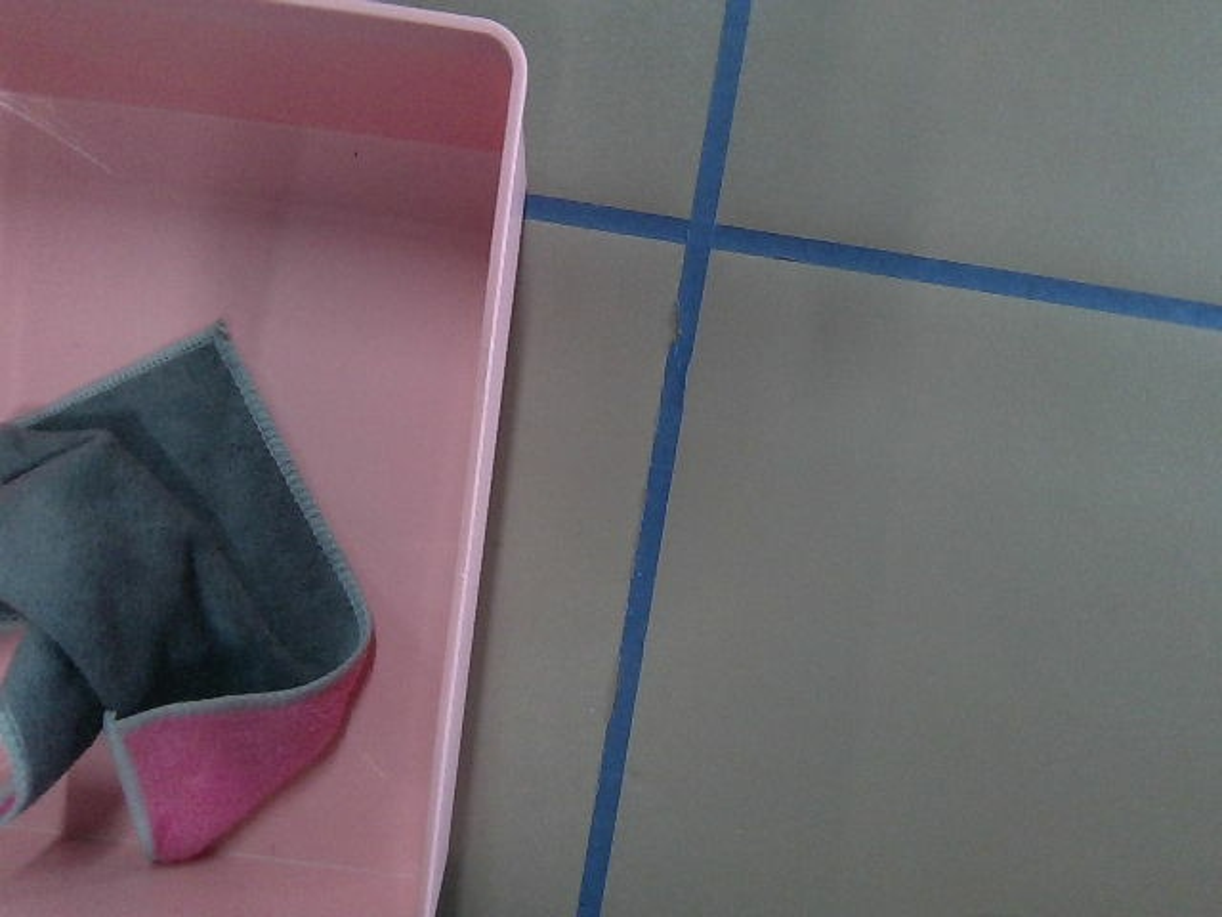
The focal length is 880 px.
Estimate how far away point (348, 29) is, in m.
0.270
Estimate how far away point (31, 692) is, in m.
0.301
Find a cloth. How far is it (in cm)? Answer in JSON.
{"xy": [172, 612], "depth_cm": 33.6}
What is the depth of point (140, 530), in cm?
33.3
